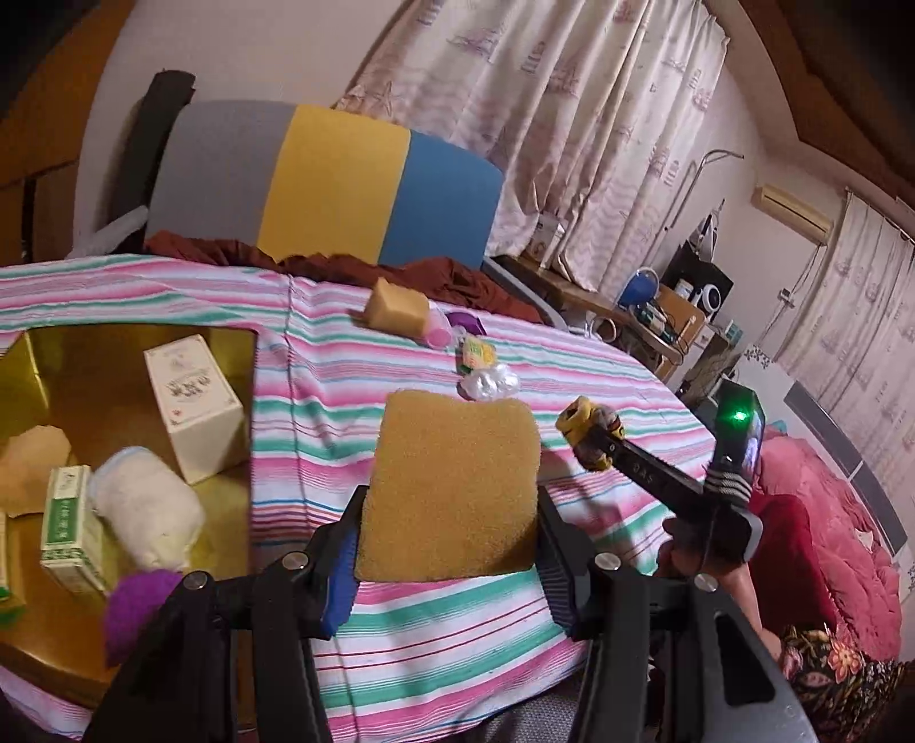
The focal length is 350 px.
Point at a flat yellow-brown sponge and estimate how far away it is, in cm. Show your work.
Position in the image: (452, 486)
Opposite edges: (368, 484), (537, 496)
Span in the image = √((537 - 368)² + (496 - 484)²) = 169 px
Physical span ≈ 5.4 cm
Distance = focal length × physical span / span in the image = 350 × 5.4 / 169 = 11.2 cm
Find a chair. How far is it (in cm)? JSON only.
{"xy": [321, 183], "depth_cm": 81.4}
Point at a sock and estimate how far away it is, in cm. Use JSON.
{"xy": [578, 423], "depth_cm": 32.6}
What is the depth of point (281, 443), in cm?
24.2
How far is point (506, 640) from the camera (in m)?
0.186
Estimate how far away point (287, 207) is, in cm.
80.6
